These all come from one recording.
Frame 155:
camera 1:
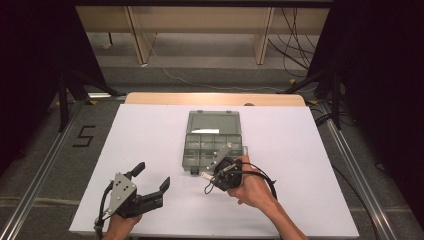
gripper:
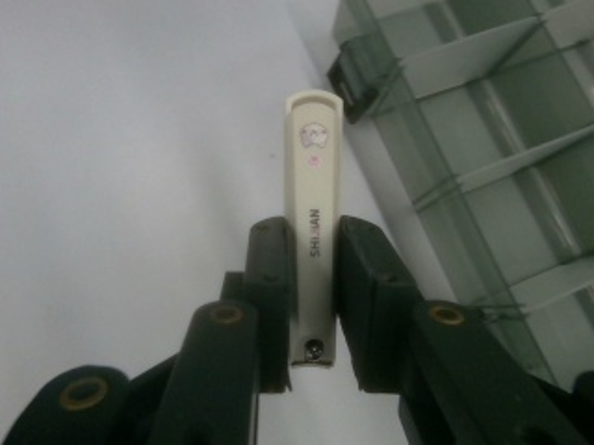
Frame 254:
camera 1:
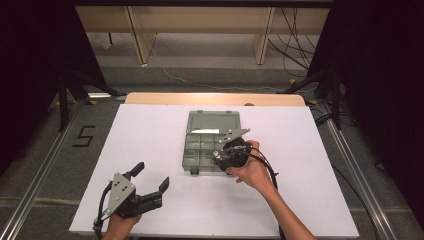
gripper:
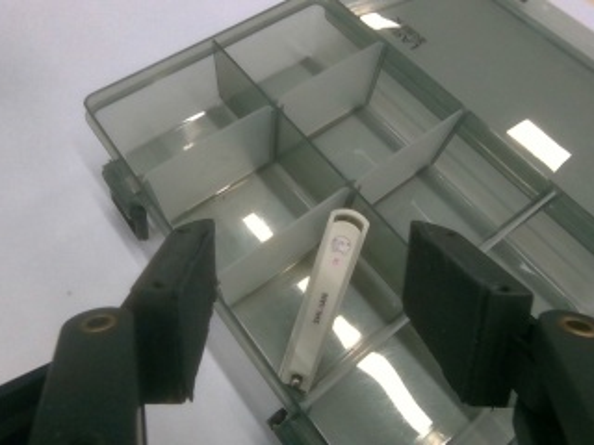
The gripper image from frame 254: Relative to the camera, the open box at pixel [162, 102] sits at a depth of 0.19 metres.
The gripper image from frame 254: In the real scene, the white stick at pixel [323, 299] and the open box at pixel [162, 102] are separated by 0.12 metres, point to point.
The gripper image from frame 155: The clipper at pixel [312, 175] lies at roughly 0.09 metres from the camera.
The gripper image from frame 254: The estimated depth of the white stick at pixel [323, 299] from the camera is 0.15 metres.
